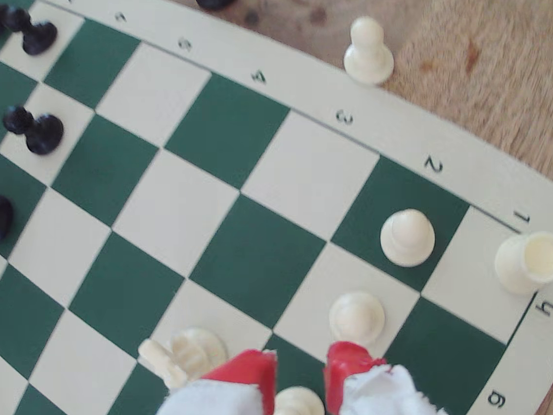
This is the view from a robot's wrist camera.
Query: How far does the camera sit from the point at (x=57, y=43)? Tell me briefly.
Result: Looking through the camera, the point at (x=57, y=43) is about 25.3 centimeters away.
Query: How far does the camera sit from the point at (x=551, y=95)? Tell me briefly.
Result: Looking through the camera, the point at (x=551, y=95) is about 20.9 centimeters away.
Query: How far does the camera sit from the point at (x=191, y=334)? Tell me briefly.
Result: Looking through the camera, the point at (x=191, y=334) is about 20.5 centimeters away.
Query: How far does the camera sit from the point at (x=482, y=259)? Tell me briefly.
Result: Looking through the camera, the point at (x=482, y=259) is about 20.0 centimeters away.
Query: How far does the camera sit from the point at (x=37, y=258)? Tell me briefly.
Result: Looking through the camera, the point at (x=37, y=258) is about 23.0 centimeters away.
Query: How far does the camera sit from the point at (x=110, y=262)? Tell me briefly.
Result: Looking through the camera, the point at (x=110, y=262) is about 22.4 centimeters away.
